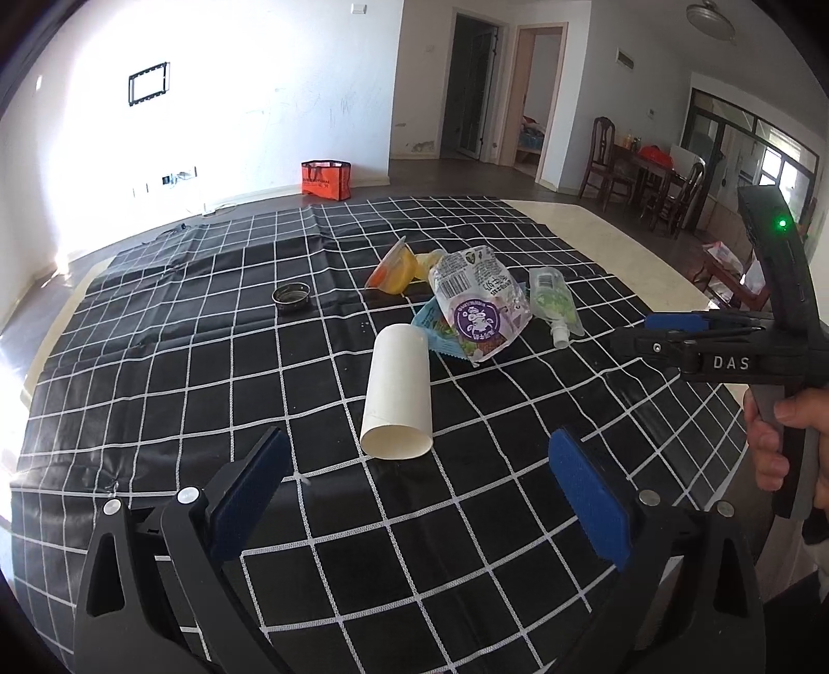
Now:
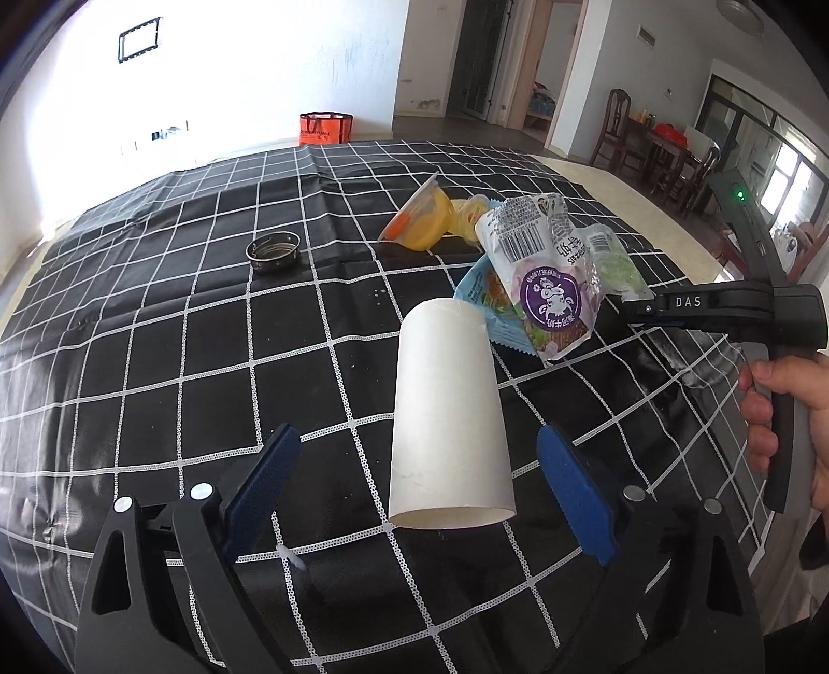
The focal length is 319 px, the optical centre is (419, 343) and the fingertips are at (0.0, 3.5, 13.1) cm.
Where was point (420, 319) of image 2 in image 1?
[384, 337]
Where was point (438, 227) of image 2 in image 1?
[405, 276]
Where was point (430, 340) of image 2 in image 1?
[388, 351]
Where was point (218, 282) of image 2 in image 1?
[252, 318]
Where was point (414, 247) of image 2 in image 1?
[390, 291]
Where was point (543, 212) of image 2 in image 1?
[470, 261]
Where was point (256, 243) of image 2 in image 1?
[278, 291]
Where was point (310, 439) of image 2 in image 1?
[316, 411]
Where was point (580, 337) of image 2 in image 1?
[500, 345]
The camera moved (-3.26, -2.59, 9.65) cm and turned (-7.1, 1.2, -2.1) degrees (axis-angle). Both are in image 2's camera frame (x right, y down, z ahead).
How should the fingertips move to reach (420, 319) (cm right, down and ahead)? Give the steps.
Same point in image 1: (384, 337)
Lens distortion: small
Without the rotation = (384, 337) rotated by (7.1, -1.2, 2.1) degrees = (378, 296)
Disparity in x = 378 - 420 = -42 px
Pixels from centre = 378 - 419 = -41 px
Depth = (focal length × move right - pixels from centre × move ahead) / disparity = (319 × (-3.26) - (-41) × 9.65) / (-42) = (-1039.94 - (-395.65)) / (-42) = -644.29 / (-42) = 15.3 cm
Right of the camera = (x - centre x) × depth / focal length = (420 - 419) × 15.3 / 319 = 0.0 cm
Down from the camera = (y - centre y) × depth / focal length = (319 - 343) × 15.3 / 319 = -1.2 cm
From the fingertips = (right, down, depth) - fingertips = (0.0, -1.2, 15.3) - (0.0, 3.5, 13.1) = (0.0, -4.7, 2.2) cm
Would the fingertips close on that exact spot? no
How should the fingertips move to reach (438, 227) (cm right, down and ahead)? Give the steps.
Same point in image 1: (405, 276)
Lens distortion: small
Without the rotation = (405, 276) rotated by (7.1, -1.2, 2.1) degrees = (401, 233)
Disparity in x = 401 - 438 = -37 px
Pixels from centre = 401 - 419 = -18 px
Depth = (focal length × move right - pixels from centre × move ahead) / disparity = (319 × (-3.26) - (-18) × 9.65) / (-37) = (-1039.94 - (-173.7)) / (-37) = -866.24 / (-37) = 23.4 cm
Right of the camera ≈ 1.5 cm
Down from the camera ≈ -8.9 cm
From the fingertips = (right, down, depth) - fingertips = (1.5, -8.9, 23.4) - (0.0, 3.5, 13.1) = (1.5, -12.4, 10.3) cm
Would the fingertips close on that exact spot? no
